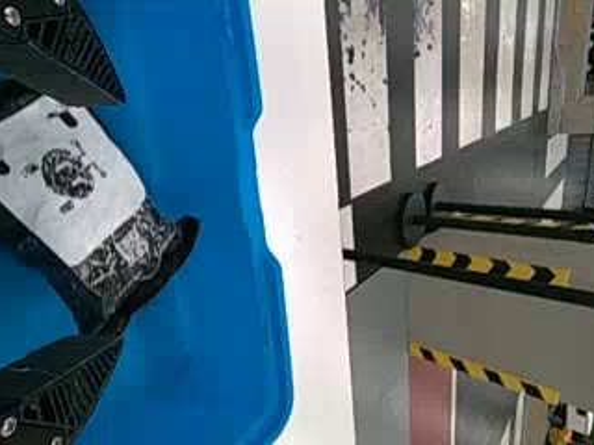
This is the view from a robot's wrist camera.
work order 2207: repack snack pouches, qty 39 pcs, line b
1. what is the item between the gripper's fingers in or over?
it's in or just over the blue bin.
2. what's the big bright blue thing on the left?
it's a blue plastic bin or tray.
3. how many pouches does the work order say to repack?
39 pcs
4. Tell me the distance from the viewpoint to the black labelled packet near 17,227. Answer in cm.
16
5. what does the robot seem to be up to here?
picking up or placing a packet
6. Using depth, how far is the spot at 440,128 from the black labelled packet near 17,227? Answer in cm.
279
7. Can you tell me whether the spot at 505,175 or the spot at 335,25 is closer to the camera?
spot at 335,25
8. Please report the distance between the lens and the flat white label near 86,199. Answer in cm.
18
